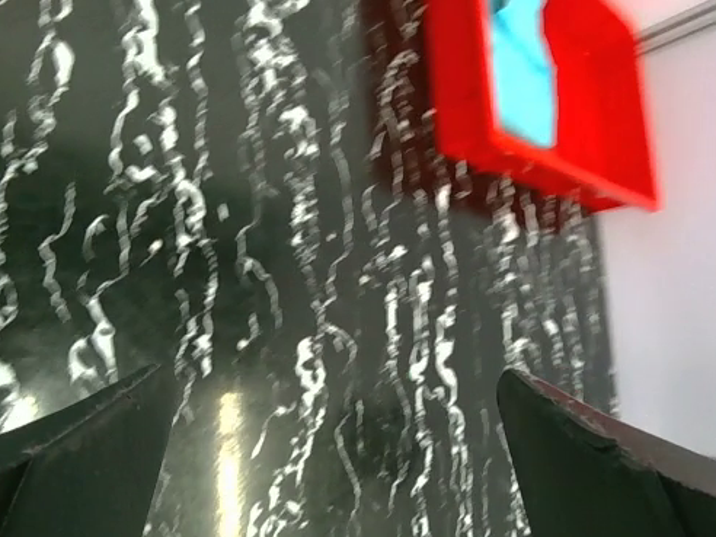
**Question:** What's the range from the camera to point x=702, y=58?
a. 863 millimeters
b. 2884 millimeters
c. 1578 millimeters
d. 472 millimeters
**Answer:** a. 863 millimeters

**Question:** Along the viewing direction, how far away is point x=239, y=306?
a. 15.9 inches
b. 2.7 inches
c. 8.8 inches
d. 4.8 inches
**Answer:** a. 15.9 inches

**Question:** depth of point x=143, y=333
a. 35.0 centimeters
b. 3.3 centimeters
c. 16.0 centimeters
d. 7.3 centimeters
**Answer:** a. 35.0 centimeters

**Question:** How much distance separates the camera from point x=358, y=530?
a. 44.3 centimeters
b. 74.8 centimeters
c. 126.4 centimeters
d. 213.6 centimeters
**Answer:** a. 44.3 centimeters

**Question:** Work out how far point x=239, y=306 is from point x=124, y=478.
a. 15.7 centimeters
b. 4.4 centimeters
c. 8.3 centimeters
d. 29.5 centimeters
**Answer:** d. 29.5 centimeters

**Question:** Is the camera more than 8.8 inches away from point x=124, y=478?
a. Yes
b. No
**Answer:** b. No

